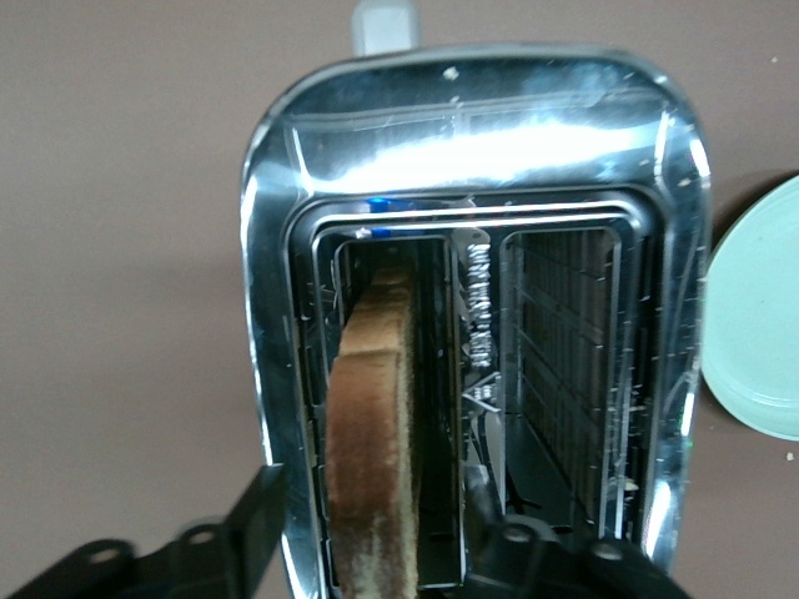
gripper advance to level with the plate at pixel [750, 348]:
185 millimeters
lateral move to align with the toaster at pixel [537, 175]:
Right 50 millimeters
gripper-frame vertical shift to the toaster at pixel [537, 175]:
Up 102 millimeters
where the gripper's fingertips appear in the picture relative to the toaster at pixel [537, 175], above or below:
Below
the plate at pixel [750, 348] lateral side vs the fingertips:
Right
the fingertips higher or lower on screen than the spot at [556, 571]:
Higher
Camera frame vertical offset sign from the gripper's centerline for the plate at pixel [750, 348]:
Up
